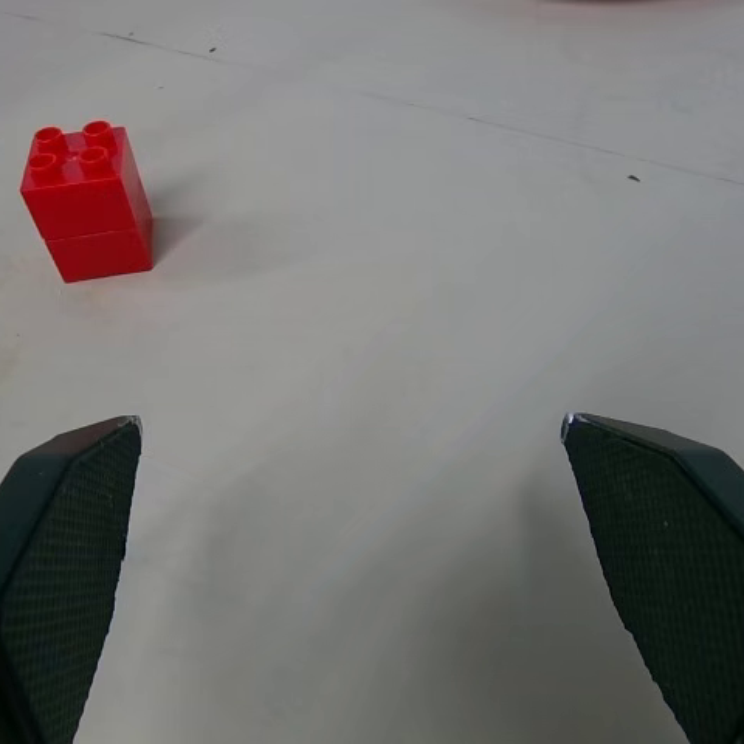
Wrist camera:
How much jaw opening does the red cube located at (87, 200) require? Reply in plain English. Close to 0.04 meters.
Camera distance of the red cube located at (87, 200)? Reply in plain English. Somewhere near 0.18 meters.
